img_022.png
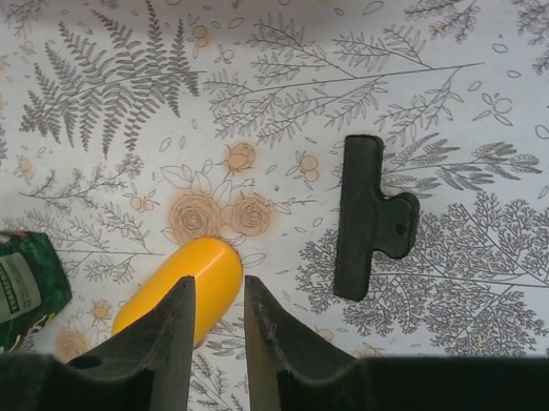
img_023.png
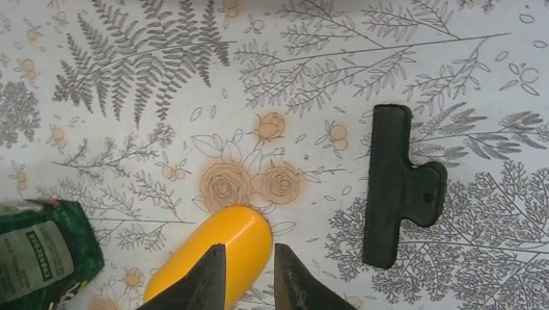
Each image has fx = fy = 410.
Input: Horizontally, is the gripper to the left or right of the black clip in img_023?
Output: left
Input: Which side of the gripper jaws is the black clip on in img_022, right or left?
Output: right
